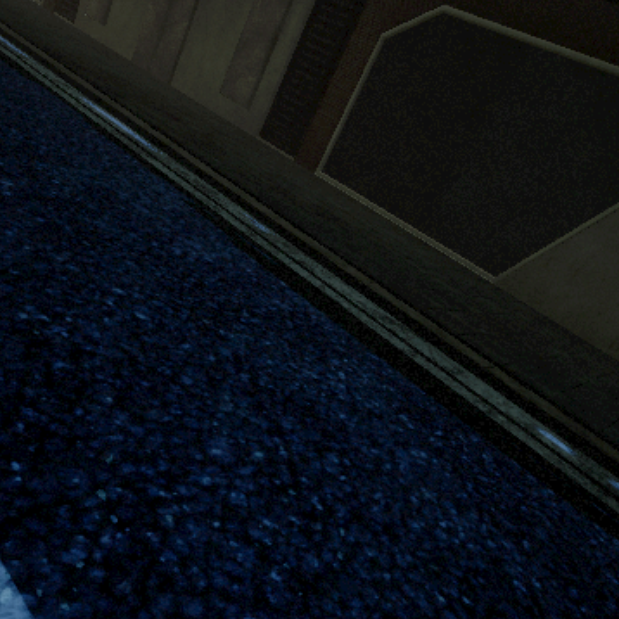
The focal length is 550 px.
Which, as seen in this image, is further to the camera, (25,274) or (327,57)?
(327,57)

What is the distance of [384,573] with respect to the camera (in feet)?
4.97

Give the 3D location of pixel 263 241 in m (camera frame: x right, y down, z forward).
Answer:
(-0.37, -0.51, 4.45)

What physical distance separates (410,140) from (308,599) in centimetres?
964

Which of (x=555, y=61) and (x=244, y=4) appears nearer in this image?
(x=555, y=61)

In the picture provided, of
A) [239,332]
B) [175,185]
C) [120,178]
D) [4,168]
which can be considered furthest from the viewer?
[175,185]

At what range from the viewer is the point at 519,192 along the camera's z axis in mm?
8987

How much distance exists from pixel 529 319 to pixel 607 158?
8.90 feet

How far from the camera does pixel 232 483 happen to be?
1559mm

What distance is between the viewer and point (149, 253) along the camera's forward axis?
9.73 ft

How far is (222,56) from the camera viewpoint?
12.7 metres

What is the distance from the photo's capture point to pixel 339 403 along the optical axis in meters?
2.41

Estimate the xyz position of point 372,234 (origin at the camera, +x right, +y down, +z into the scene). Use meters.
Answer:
(0.80, -0.94, 7.45)

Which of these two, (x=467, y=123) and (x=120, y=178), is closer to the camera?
(x=120, y=178)

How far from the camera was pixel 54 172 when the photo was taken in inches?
136

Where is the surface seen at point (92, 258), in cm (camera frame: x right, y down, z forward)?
(-100, -22, 255)

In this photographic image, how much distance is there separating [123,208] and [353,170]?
7744mm

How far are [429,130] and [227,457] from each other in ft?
30.1

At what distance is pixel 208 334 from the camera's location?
2403 mm

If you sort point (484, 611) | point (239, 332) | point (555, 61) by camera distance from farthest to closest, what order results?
point (555, 61) > point (239, 332) > point (484, 611)

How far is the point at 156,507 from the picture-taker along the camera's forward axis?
133 cm

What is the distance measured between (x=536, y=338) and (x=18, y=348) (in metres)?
5.79

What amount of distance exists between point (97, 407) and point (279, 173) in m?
7.22
